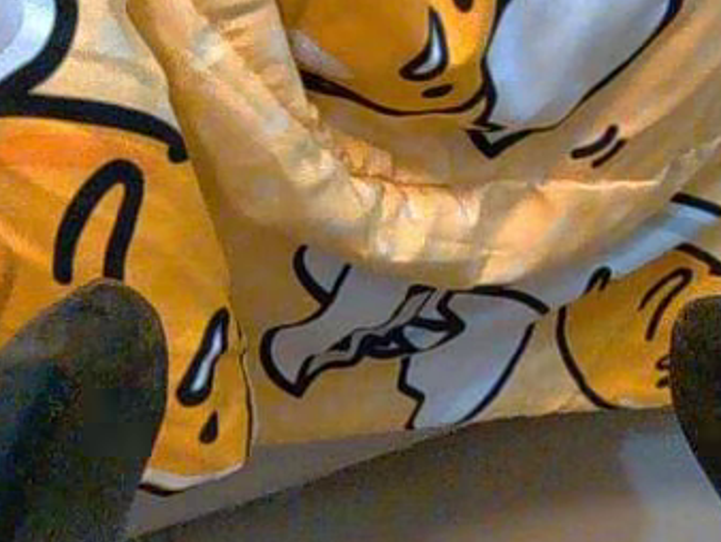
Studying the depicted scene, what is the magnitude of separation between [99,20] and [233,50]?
51 mm

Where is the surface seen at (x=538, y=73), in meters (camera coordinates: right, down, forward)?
(0.069, -0.076, 0.333)

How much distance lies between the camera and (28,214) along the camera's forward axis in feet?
0.768

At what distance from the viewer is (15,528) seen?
0.064 meters

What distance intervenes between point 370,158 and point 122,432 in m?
0.252

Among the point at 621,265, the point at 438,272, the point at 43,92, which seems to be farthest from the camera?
the point at 621,265

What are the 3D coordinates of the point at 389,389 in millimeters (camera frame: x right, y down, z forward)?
(15, 64, 472)

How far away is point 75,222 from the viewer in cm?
23.4

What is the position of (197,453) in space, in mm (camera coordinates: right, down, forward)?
(-50, 55, 265)

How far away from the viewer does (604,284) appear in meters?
0.496

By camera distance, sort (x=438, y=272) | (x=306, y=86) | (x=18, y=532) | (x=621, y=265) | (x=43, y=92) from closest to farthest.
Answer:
1. (x=18, y=532)
2. (x=43, y=92)
3. (x=306, y=86)
4. (x=438, y=272)
5. (x=621, y=265)

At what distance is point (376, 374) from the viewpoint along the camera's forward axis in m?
0.462

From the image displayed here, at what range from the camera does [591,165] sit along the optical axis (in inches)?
15.01

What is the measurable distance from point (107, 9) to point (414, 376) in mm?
289

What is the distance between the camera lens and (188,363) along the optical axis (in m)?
0.257

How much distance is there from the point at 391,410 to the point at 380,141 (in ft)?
0.657

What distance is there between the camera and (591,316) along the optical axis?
0.513 metres

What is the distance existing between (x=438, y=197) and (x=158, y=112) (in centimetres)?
14.7

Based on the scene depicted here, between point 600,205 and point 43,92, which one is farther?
point 600,205

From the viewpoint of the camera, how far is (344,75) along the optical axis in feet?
0.997

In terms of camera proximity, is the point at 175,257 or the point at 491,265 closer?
the point at 175,257

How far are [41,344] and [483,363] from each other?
41.3cm

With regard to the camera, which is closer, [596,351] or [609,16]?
[609,16]
